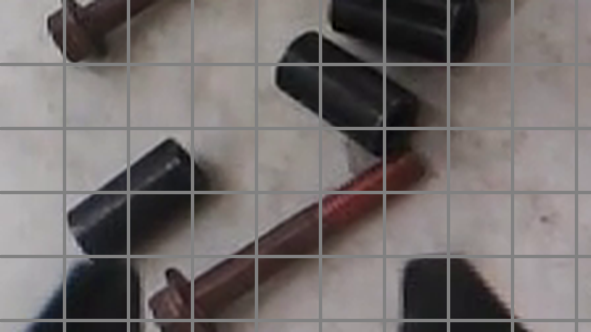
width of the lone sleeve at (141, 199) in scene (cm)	2
